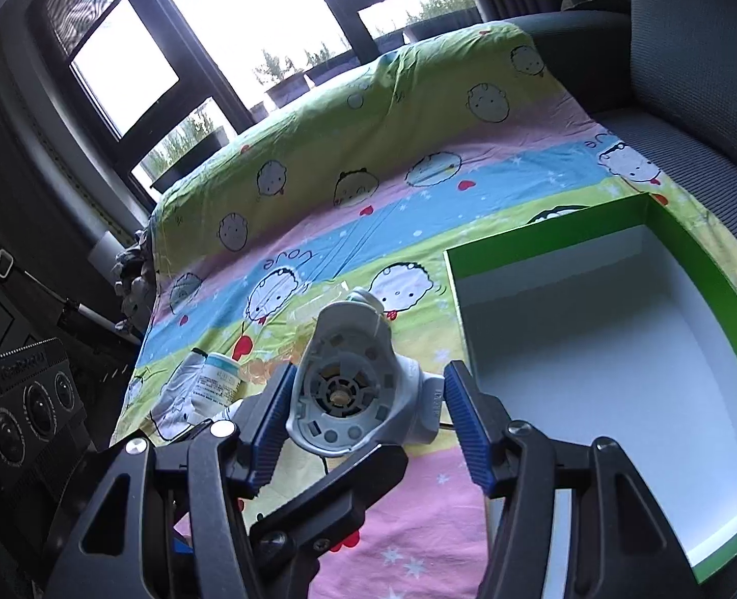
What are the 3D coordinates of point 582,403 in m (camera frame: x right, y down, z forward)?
(0.152, 0.076, 0.176)

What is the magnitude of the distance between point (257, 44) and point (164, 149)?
0.65 meters

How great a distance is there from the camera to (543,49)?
0.39 meters

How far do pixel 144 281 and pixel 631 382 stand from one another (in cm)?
98.1

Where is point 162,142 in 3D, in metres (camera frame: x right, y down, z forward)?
(-0.973, -0.721, 1.094)

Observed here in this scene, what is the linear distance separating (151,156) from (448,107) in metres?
1.41

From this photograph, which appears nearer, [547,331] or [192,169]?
[547,331]

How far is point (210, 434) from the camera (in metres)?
0.07

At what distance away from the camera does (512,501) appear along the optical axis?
0.176ft

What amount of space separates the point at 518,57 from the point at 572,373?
0.56m

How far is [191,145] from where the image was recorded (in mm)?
1145

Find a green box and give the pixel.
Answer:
(729, 312)

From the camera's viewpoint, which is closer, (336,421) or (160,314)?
(336,421)

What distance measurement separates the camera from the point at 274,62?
98.9 cm

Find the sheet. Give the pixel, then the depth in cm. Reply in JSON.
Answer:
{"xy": [413, 525], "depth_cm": 17.6}

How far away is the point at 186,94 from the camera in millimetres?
903

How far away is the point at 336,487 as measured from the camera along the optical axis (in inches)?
3.02

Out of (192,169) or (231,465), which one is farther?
(192,169)

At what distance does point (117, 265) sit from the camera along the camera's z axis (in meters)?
0.70
